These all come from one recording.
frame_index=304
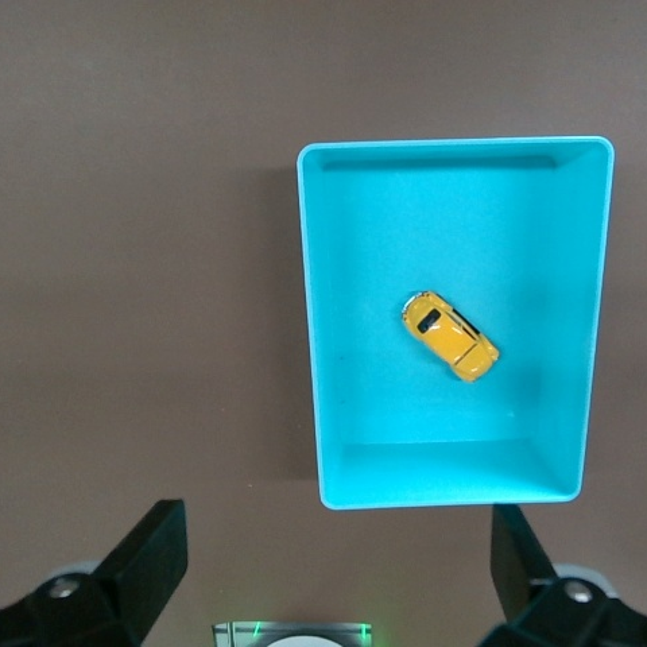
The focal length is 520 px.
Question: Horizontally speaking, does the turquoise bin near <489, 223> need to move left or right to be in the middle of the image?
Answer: left

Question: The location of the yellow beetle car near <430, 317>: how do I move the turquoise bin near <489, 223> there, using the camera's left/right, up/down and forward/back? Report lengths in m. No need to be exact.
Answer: 0.06 m to the left; 0.09 m down; 0.01 m back

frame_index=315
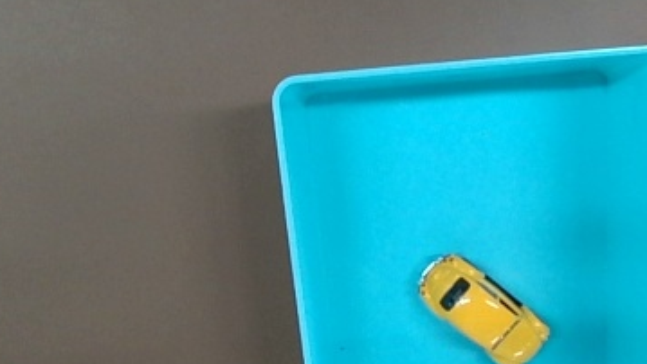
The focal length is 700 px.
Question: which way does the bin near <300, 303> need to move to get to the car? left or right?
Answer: right

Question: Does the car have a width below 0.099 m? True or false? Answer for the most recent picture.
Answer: true

